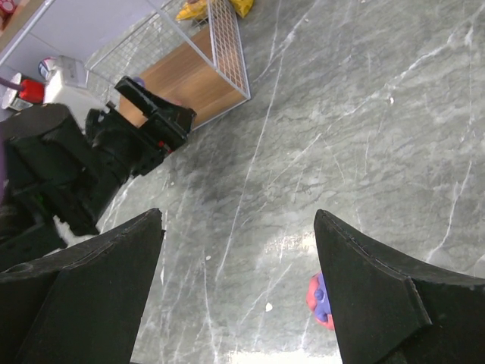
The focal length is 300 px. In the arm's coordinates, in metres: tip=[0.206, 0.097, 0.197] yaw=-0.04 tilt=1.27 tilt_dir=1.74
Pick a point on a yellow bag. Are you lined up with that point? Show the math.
Yellow bag: at (243, 11)
Going straight down, the gripper lands at: (349, 250)
Error right in the picture: about -0.127 m
Error up in the picture: about 0.385 m
Picture right, in the arm's axes = (cos(yaw), sin(yaw)) = (cos(-0.04), sin(-0.04)) = (0.999, -0.040)
Picture up, in the arm's axes = (-sin(yaw), cos(yaw)) = (0.040, 0.999)
Move = error right * picture right + error up * picture up = -0.127 * (0.999, -0.040) + 0.385 * (0.040, 0.999) = (-0.111, 0.390) m
New position = tip + move = (0.206, 0.097) + (-0.111, 0.390) = (0.095, 0.487) m
Distance to move = sqrt((-0.111)^2 + 0.390^2) = 0.405 m
Lined up (within 0.02 m)? 0.405 >= 0.02, so no
